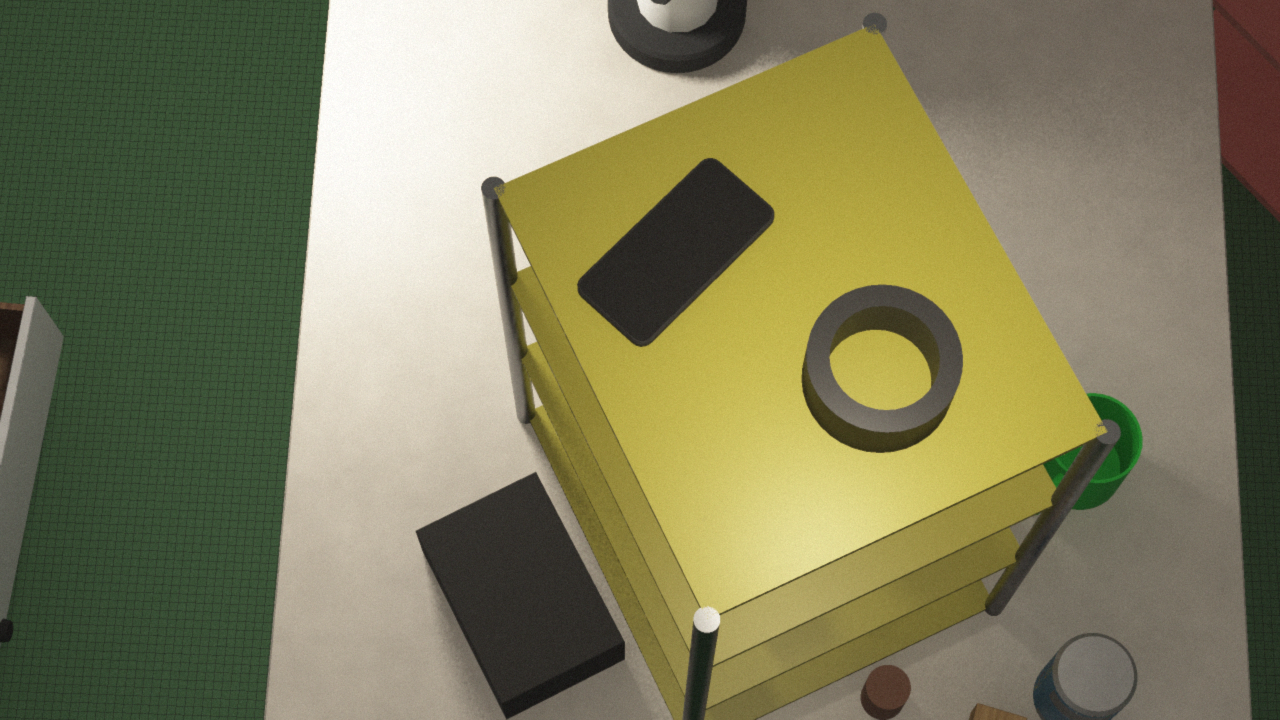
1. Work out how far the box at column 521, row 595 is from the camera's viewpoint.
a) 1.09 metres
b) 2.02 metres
b
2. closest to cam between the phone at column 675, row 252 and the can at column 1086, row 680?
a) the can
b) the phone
b
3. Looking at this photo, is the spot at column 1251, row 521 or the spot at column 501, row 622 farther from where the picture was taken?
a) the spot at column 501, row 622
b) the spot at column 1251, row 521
b
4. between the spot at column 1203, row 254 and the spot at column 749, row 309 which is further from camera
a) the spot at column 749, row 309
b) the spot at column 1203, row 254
b
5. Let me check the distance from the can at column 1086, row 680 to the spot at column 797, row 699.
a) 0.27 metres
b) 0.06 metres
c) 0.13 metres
a
